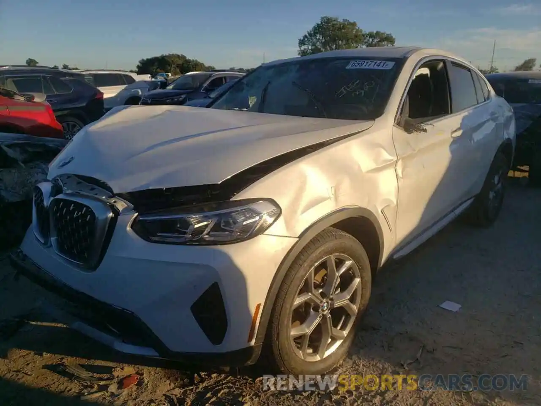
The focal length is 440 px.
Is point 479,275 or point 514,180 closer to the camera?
point 479,275

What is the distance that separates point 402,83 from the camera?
10.0ft

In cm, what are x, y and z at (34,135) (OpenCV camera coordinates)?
(-329, -94, 621)

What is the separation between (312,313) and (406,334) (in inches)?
35.6

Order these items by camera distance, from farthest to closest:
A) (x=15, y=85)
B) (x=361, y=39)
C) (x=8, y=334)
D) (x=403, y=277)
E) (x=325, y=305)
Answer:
(x=361, y=39)
(x=15, y=85)
(x=403, y=277)
(x=8, y=334)
(x=325, y=305)

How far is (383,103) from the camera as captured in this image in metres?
2.92

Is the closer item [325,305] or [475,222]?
[325,305]

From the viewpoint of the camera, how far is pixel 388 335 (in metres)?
2.87

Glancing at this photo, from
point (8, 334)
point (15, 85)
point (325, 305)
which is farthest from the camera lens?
point (15, 85)

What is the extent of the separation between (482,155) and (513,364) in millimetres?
2113

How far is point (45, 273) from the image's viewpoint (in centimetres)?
226

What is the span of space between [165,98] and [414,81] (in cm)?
1091

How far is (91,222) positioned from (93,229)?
40mm

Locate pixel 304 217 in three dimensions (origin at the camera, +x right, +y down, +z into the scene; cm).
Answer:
(16, 7, 210)

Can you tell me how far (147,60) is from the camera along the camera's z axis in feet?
157

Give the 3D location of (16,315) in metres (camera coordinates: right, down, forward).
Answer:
(-1.74, 0.77, 3.04)

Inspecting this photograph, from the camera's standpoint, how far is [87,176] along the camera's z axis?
2.23 metres

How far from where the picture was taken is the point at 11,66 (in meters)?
10.6

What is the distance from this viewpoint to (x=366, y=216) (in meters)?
2.49

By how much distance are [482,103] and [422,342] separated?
264cm

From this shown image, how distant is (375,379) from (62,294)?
1.70 metres

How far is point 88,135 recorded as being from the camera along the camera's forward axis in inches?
104

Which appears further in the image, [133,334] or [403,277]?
[403,277]
